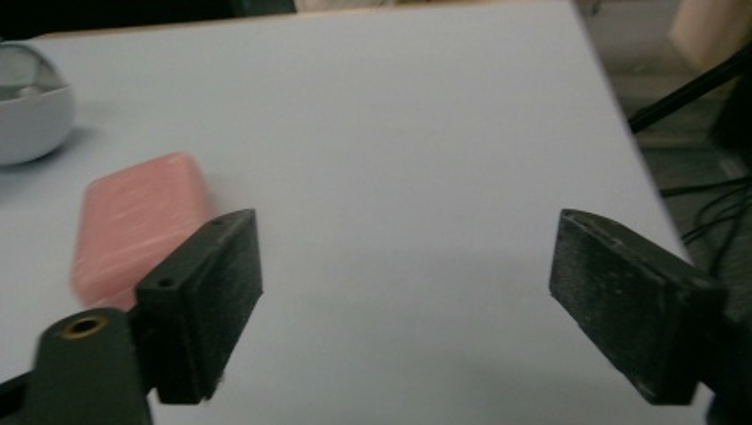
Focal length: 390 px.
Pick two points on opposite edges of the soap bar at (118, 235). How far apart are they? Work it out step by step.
True size ≈ 7.8 cm
Edges: (73, 286), (190, 156)
Size in the image = sqrt((190 - 73)^2 + (286 - 156)^2) = 175 px
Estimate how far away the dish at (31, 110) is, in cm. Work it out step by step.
True size ≈ 7.3 cm
Edges: (37, 52), (37, 158)
Size in the image = 158 - 52 = 106 px
Depth = focal length * true size / size in the image = 390 * 7.3 / 106 = 26.9 cm
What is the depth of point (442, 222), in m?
0.174
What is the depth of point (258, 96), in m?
0.298
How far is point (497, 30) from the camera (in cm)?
33.4
